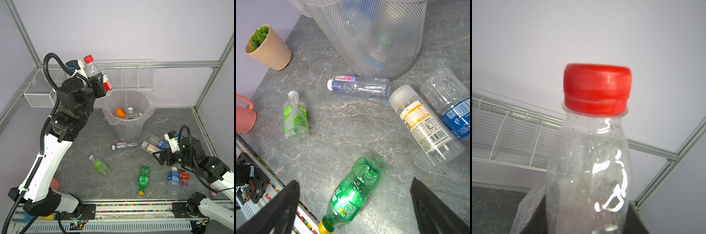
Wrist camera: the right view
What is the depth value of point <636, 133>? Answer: 64.5 centimeters
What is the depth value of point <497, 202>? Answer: 53.9 centimeters
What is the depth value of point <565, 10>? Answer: 37.2 centimeters
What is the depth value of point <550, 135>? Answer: 55.1 centimeters
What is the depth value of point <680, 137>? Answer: 72.2 centimeters
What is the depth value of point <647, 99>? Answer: 56.9 centimeters
